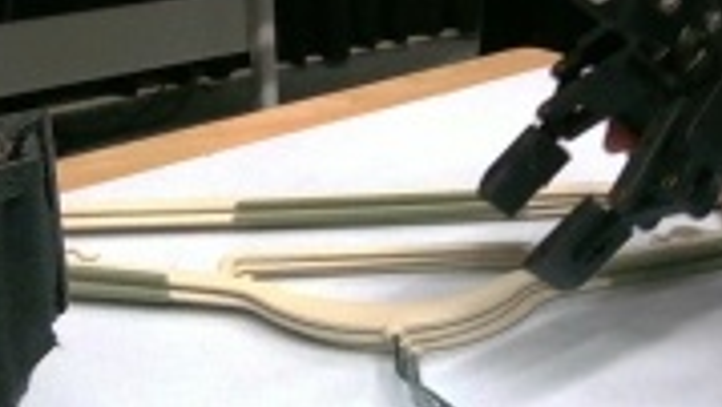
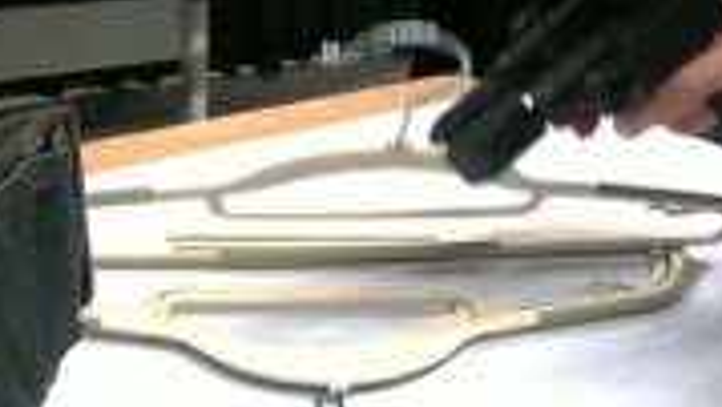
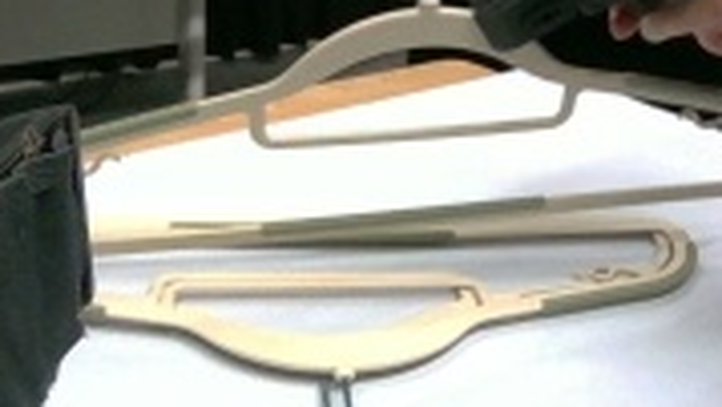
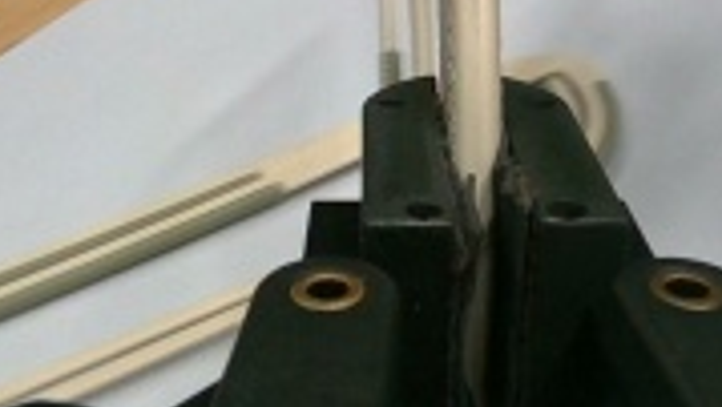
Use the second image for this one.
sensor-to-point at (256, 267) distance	47 cm
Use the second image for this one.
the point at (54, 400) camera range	36 cm
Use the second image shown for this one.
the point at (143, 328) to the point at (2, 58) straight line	160 cm
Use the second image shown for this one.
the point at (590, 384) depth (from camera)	40 cm
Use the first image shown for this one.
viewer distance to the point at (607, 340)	39 cm
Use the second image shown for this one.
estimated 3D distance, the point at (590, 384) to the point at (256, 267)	18 cm
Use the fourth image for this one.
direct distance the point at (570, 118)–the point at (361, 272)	4 cm
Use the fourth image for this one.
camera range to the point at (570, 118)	10 cm
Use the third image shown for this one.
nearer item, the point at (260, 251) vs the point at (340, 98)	the point at (260, 251)
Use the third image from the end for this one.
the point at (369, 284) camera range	46 cm
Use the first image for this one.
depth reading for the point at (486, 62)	80 cm
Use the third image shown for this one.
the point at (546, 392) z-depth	38 cm
